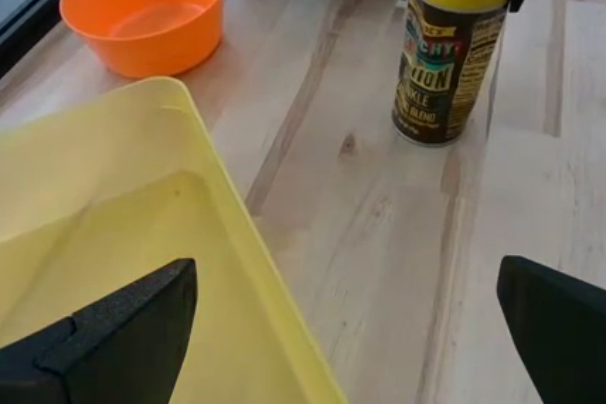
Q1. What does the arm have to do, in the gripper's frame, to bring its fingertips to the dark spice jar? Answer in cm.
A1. right: 6.1, up: 3.4 and forward: 15.4

